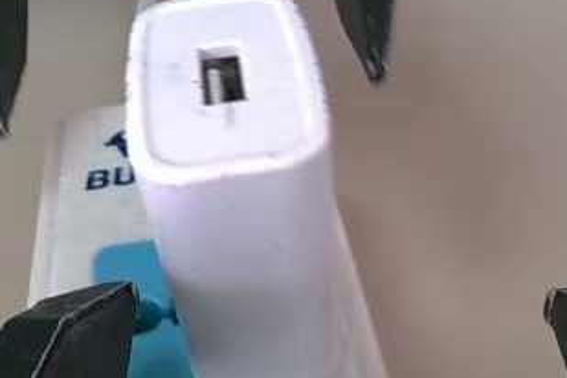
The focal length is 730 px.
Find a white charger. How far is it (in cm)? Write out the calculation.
Location: (226, 96)
Endpoints: (145, 208), (332, 185)
Apparent size = √((332 - 145)² + (208 - 185)²) = 188 px
Real size ≈ 2.3 cm
Depth = focal length · real size / apparent size = 730 · 2.3 / 188 = 8.9 cm
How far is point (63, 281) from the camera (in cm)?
13.0
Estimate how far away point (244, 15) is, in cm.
10.9
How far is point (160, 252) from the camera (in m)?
0.092
